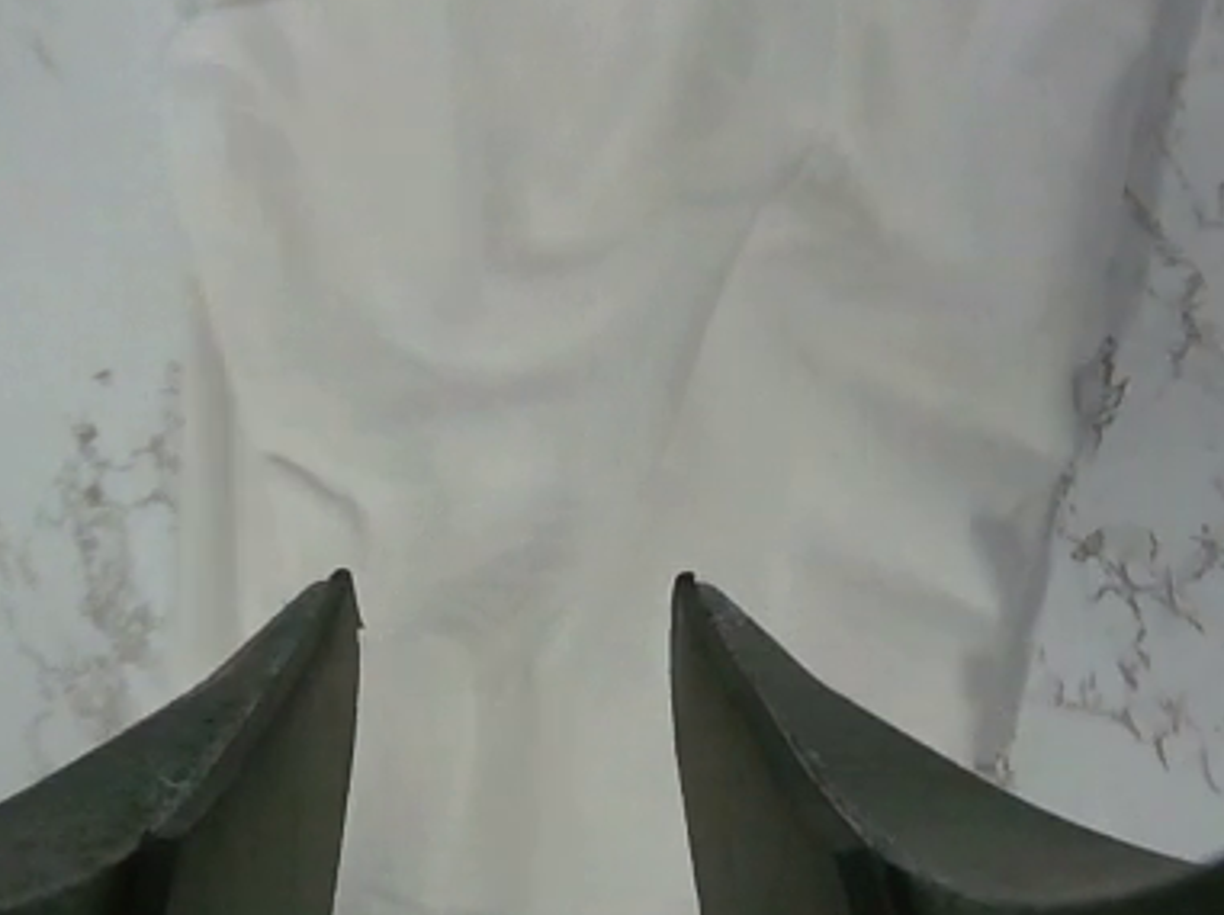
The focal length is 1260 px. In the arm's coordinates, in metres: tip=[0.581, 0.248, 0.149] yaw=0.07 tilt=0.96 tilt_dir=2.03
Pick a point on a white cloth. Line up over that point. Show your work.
White cloth: pixel (666, 65)
Spot straight below the gripper: (810, 532)
Gap right in the image ~ -0.030 m
Gap up in the image ~ 0.100 m
Image right, in the arm's axes = (cos(yaw), sin(yaw)) = (cos(0.07), sin(0.07)) = (0.998, 0.070)
Image up, in the arm's axes = (-sin(yaw), cos(yaw)) = (-0.070, 0.998)
Move = gap right * image right + gap up * image up = -0.030 * (0.998, 0.070) + 0.100 * (-0.070, 0.998) = (-0.037, 0.098) m
New position = tip + move = (0.581, 0.248) + (-0.037, 0.098) = (0.544, 0.346) m
Distance to move = sqrt((-0.037)**2 + 0.098**2) = 0.105 m
Lined up before the move (within 0.02 m)? 0.105 >= 0.02, so no
